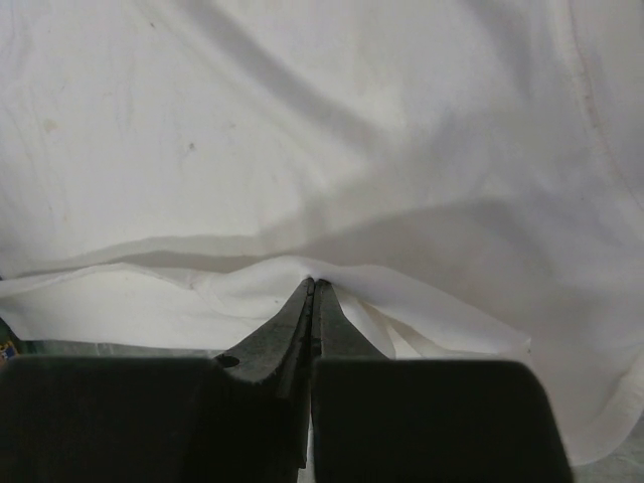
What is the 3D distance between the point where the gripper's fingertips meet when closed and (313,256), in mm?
110

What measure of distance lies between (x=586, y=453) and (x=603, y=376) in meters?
0.052

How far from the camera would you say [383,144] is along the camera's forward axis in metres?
0.208

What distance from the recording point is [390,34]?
0.610 feet

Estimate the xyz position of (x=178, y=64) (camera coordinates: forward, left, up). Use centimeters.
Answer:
(24.9, 9.6, 11.1)

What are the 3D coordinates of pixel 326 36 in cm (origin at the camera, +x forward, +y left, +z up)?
(20.0, 0.2, 10.3)

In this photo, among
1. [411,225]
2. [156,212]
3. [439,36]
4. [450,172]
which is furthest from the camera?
[156,212]

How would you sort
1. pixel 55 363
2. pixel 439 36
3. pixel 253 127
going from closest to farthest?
pixel 55 363 < pixel 439 36 < pixel 253 127

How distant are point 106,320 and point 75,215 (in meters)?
0.116

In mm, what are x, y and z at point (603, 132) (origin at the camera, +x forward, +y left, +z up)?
(163, -114, 45)

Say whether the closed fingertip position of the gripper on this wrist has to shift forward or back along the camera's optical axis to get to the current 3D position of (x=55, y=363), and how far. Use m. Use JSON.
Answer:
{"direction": "back", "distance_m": 0.115}

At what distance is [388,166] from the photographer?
0.211 meters

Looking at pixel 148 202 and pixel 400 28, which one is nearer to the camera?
pixel 400 28

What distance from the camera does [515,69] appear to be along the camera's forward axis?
0.169 metres

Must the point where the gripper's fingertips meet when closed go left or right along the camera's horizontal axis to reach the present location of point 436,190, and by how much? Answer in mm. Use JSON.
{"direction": "right", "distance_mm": 60}

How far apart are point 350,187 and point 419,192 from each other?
4.0 cm

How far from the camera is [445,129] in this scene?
19.1cm

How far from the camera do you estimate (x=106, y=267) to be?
35.8cm

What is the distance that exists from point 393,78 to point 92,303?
37.8 centimetres

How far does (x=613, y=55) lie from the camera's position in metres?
0.152

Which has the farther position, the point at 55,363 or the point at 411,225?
the point at 411,225

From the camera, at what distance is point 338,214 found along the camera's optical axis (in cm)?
23.8

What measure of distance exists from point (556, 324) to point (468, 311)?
0.064 meters

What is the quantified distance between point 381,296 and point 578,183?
0.100 metres

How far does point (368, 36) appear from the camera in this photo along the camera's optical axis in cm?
19.1

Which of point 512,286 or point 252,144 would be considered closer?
point 512,286

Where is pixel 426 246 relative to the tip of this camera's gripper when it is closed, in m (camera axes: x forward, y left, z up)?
(0.070, -0.059, 0.015)
